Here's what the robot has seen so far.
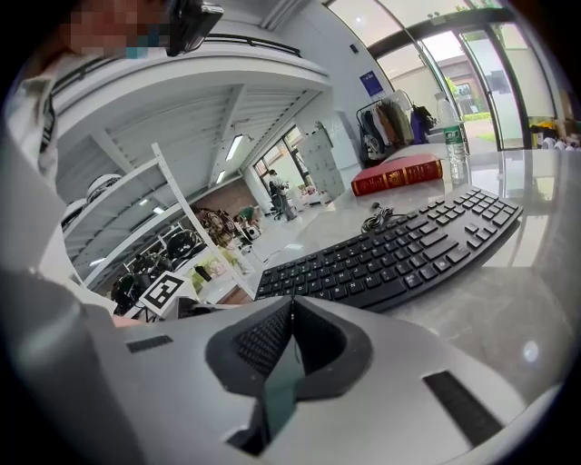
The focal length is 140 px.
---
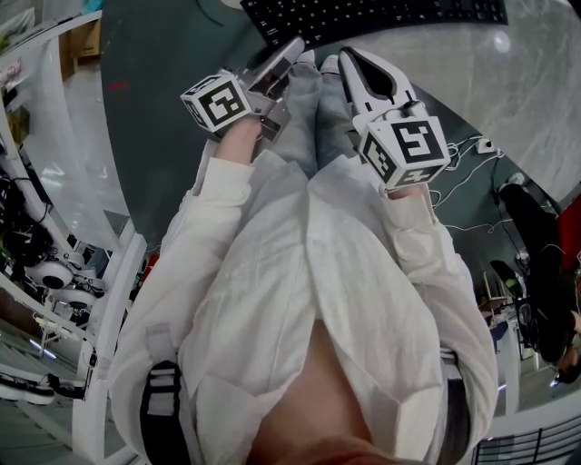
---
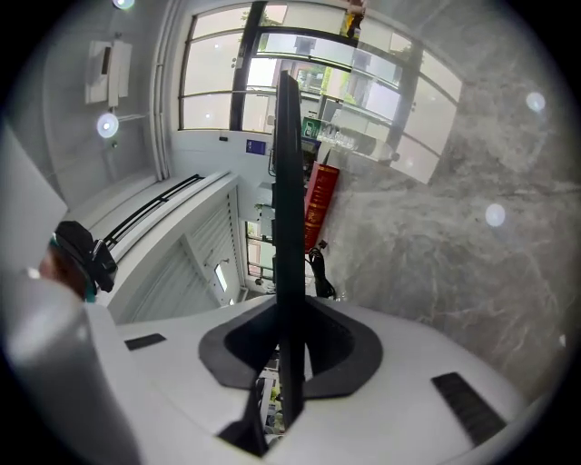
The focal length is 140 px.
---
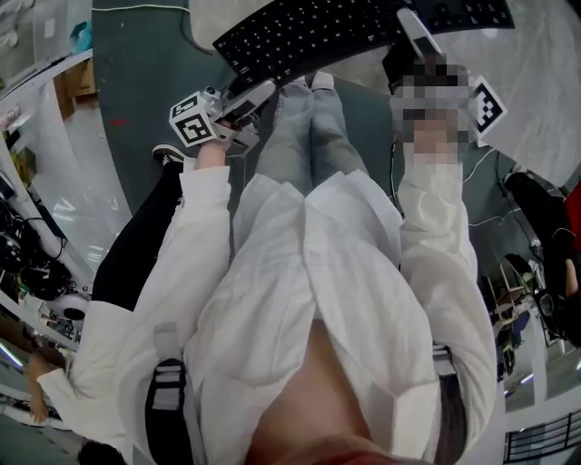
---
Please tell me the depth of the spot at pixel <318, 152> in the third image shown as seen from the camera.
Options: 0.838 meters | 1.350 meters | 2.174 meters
2.174 meters
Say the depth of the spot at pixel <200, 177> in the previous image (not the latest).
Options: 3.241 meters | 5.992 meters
3.241 meters
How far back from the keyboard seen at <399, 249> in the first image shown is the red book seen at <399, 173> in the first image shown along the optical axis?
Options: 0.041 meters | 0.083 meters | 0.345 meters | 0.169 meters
0.169 meters
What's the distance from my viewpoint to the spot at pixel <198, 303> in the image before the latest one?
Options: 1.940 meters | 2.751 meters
2.751 meters
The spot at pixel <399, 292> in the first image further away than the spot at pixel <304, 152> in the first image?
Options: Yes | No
No
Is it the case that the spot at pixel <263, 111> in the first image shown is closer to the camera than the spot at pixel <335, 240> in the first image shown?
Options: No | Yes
No
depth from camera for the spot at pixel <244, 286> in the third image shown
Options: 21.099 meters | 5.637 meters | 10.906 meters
5.637 meters
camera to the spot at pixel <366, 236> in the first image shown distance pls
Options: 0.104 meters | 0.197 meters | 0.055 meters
0.197 meters
